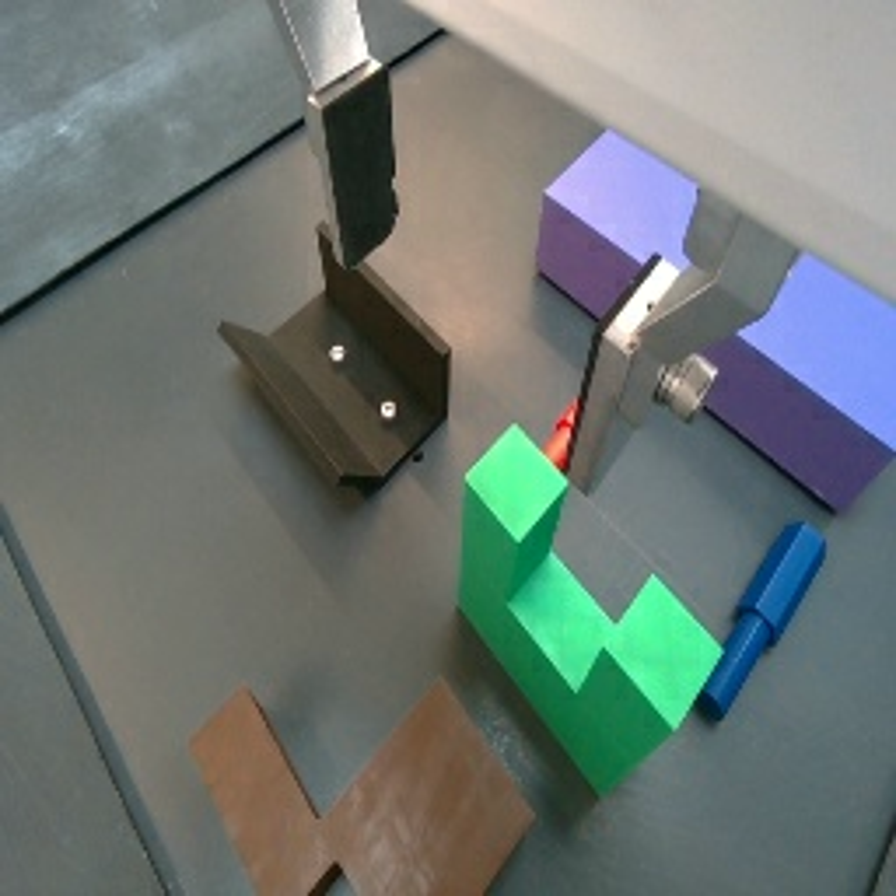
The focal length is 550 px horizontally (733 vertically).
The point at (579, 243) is 4.0 cm above the table.
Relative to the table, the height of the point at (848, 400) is 5.4 cm.
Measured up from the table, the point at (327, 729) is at 0.0 cm.
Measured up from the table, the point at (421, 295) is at 0.0 cm.
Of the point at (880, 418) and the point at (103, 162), the point at (103, 162) is lower.
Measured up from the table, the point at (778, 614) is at 1.9 cm.
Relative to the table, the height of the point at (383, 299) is 4.5 cm.
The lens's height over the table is 28.5 cm.
